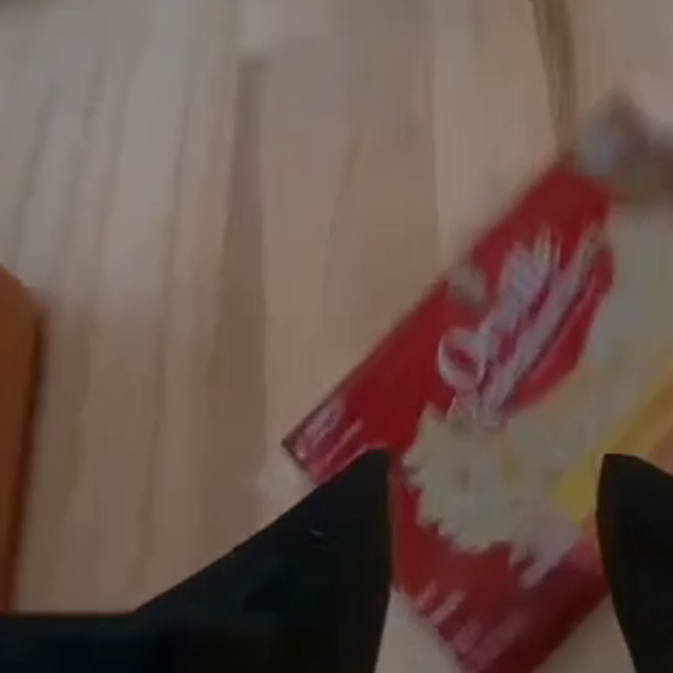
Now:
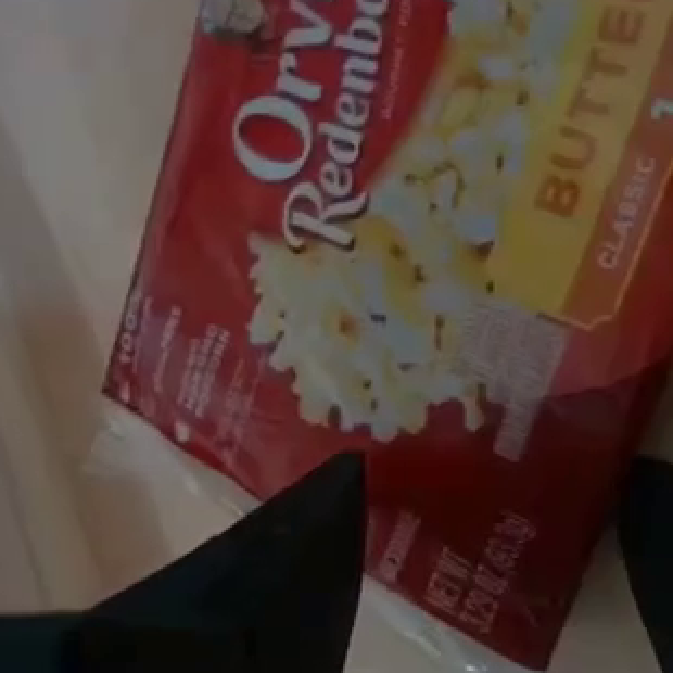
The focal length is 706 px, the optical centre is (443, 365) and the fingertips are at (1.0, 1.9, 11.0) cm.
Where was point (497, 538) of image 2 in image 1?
[504, 624]
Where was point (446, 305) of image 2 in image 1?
[524, 494]
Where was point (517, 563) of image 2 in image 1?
[511, 640]
